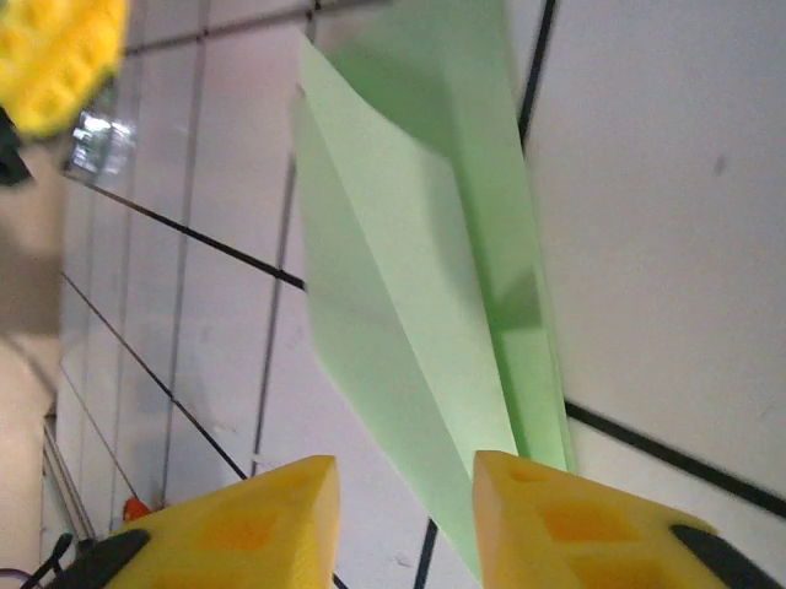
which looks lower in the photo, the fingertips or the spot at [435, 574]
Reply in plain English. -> The spot at [435, 574] is lower in the photo.
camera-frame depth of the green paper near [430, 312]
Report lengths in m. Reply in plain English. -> The green paper near [430, 312] sits 0.14 metres from the camera.
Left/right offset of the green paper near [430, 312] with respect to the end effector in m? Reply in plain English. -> In the left-right direction, the green paper near [430, 312] is displaced from the claw by 0.01 metres to the right.
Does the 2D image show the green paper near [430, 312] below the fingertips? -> No.
